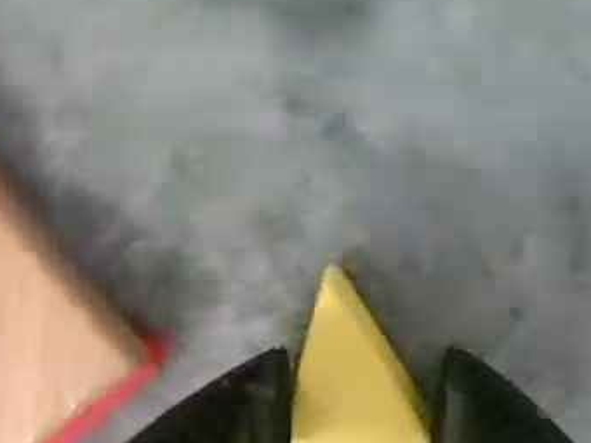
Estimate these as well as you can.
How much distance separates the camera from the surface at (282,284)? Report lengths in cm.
11.6 cm
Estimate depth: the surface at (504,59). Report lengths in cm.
9.8 cm
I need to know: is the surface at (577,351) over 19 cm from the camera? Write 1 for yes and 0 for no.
0
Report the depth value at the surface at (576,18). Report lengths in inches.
3.7 in
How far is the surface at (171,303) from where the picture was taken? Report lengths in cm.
12.0 cm
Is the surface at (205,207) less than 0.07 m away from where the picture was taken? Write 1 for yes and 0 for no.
0
